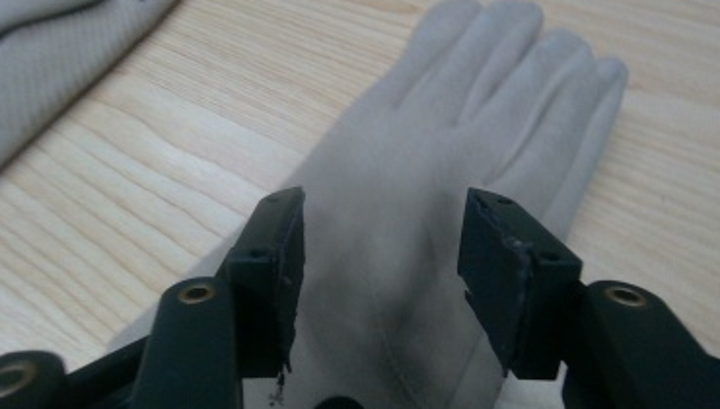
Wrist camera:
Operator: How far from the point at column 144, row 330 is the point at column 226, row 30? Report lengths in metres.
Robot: 0.129m.
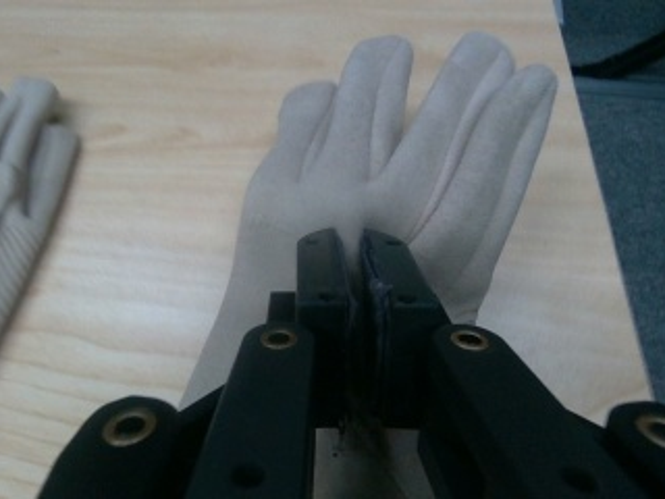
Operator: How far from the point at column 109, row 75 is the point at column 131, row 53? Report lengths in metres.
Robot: 0.022m.
